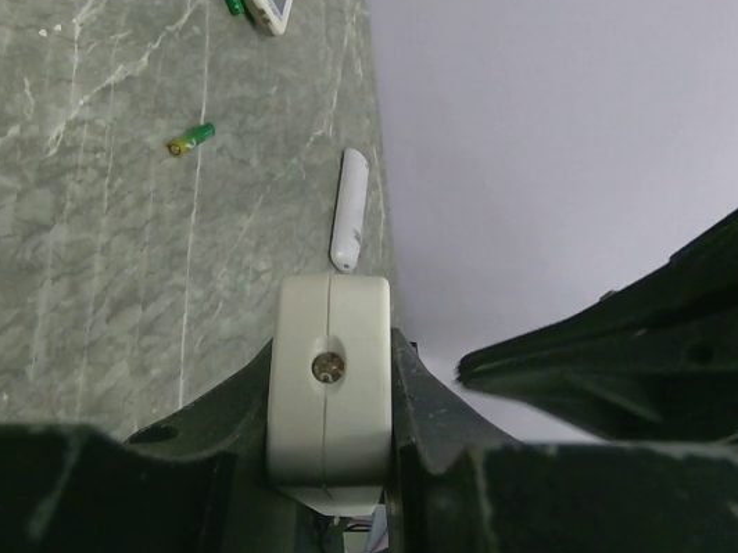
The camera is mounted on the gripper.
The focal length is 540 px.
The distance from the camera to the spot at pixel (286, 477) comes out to 8.3 centimetres.
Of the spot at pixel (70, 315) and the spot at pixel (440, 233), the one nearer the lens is the spot at pixel (70, 315).
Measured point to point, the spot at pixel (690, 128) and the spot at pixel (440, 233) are 34.7 centimetres apart.
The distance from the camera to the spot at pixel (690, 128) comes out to 67.2 centimetres.
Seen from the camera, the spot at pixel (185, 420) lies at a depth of 8.4 centimetres.
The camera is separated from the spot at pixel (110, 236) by 30.3 centimetres.
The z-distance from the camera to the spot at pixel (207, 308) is 38.1 centimetres.
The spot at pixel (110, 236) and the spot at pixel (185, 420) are 25.2 centimetres apart.
